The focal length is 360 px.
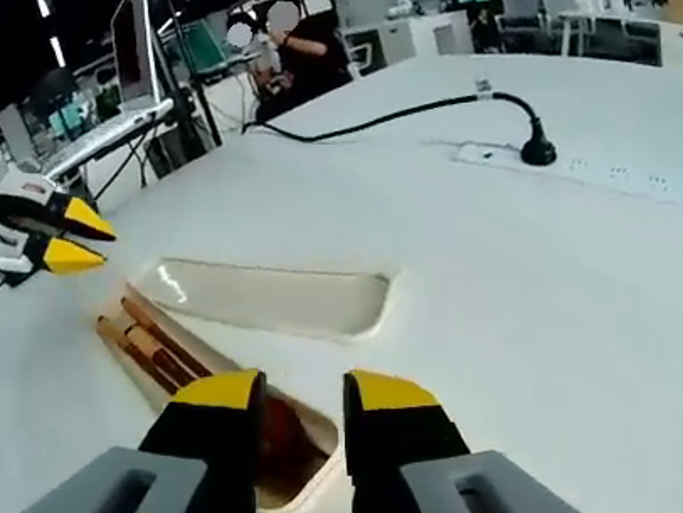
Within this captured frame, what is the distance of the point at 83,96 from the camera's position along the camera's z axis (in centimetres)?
281.4

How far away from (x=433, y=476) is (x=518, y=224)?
0.218 metres

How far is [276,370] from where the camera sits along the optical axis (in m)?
0.192

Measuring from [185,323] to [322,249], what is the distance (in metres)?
0.118

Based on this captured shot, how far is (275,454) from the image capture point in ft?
0.466

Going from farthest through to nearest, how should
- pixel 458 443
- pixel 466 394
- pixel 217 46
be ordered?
pixel 217 46 → pixel 466 394 → pixel 458 443

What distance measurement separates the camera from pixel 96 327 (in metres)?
0.241

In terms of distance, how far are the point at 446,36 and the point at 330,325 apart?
3608 mm

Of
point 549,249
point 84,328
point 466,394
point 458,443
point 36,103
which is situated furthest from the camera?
point 36,103

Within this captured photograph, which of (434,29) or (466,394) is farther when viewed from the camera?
(434,29)

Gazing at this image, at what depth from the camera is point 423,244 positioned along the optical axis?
0.249 m

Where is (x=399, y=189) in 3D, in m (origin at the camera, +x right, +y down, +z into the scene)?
(0.054, -0.061, 0.320)

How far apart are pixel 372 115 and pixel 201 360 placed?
45.5 centimetres

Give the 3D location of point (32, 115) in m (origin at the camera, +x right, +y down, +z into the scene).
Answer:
(-3.378, -1.450, 2.569)

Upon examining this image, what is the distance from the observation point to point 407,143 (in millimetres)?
398

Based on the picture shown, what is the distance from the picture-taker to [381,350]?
0.616 feet

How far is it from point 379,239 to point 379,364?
4.36 inches

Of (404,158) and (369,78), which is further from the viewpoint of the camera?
(369,78)

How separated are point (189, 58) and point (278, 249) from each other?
1.628m

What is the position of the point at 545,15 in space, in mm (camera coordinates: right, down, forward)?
(2195, -2331, 2569)

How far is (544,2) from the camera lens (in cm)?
253.6

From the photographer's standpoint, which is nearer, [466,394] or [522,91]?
[466,394]

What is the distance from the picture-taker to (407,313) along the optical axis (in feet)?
0.668
